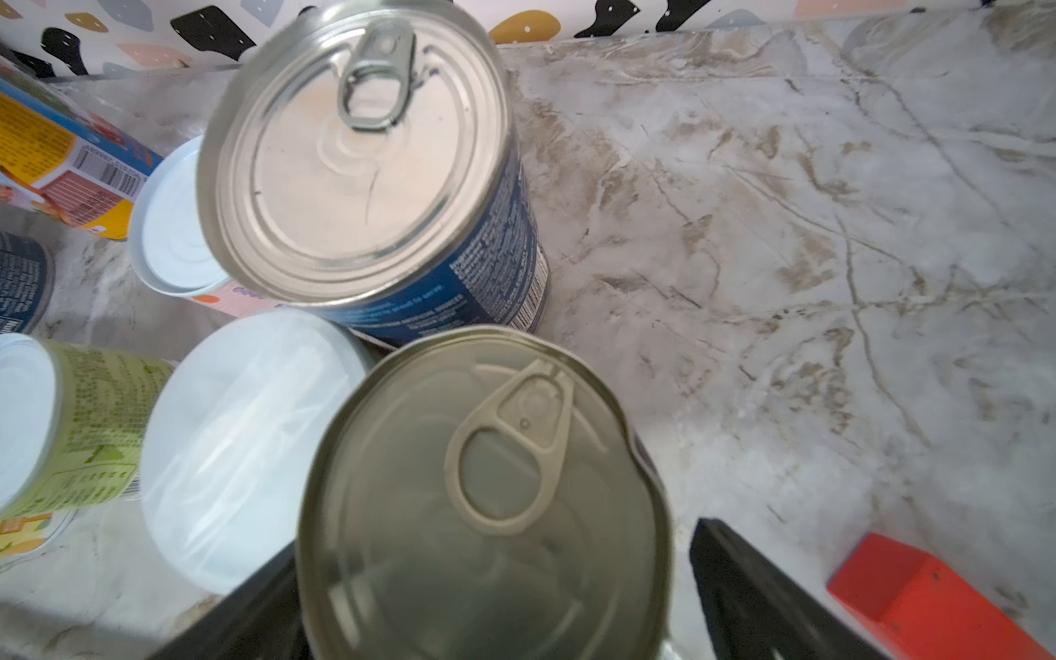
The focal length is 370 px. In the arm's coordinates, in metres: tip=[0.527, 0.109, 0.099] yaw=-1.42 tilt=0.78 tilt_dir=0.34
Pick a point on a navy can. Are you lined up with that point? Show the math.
Navy can: pixel (485, 498)
Spot straight below the gripper: (522, 539)
Gap right in the picture ≈ -0.001 m
Gap up in the picture ≈ 0.012 m
Picture right, in the arm's axes = (cos(yaw), sin(yaw)) = (cos(-1.42), sin(-1.42)) = (0.150, -0.989)
Picture up, in the arm's axes = (-sin(yaw), cos(yaw)) = (0.989, 0.150)
Move = gap right · picture right + gap up · picture up = -0.001 · (0.150, -0.989) + 0.012 · (0.989, 0.150) = (0.012, 0.003) m
Target = tip + move = (0.527, 0.109) + (0.012, 0.003) = (0.539, 0.112) m
Length of the move = √(0.012² + 0.003²) = 0.012 m
Lined up (within 0.02 m)? 0.012 < 0.02, so yes
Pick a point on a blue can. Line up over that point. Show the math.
Blue can: pixel (366, 153)
Spot straight below the gripper: (522, 539)
Gap right in the picture ≈ -0.037 m
Gap up in the picture ≈ 0.090 m
Picture right, in the arm's axes = (cos(yaw), sin(yaw)) = (cos(-1.42), sin(-1.42)) = (0.150, -0.989)
Picture up, in the arm's axes = (-sin(yaw), cos(yaw)) = (0.989, 0.150)
Move = gap right · picture right + gap up · picture up = -0.037 · (0.150, -0.989) + 0.090 · (0.989, 0.150) = (0.083, 0.050) m
Target = tip + move = (0.527, 0.109) + (0.083, 0.050) = (0.610, 0.159) m
Length of the move = √(0.083² + 0.050²) = 0.097 m
Already lined up (within 0.02 m)? 0.097 ≥ 0.02, so no
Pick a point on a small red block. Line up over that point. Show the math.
Small red block: pixel (925, 600)
Spot straight below the gripper: (522, 539)
Gap right in the picture ≈ 0.120 m
Gap up in the picture ≈ -0.021 m
Picture right, in the arm's axes = (cos(yaw), sin(yaw)) = (cos(-1.42), sin(-1.42)) = (0.150, -0.989)
Picture up, in the arm's axes = (-sin(yaw), cos(yaw)) = (0.989, 0.150)
Move = gap right · picture right + gap up · picture up = 0.120 · (0.150, -0.989) + (-0.021) · (0.989, 0.150) = (-0.003, -0.122) m
Target = tip + move = (0.527, 0.109) + (-0.003, -0.122) = (0.524, -0.013) m
Length of the move = √((-0.003)² + (-0.122)²) = 0.122 m
Already lined up (within 0.02 m)? 0.122 ≥ 0.02, so no
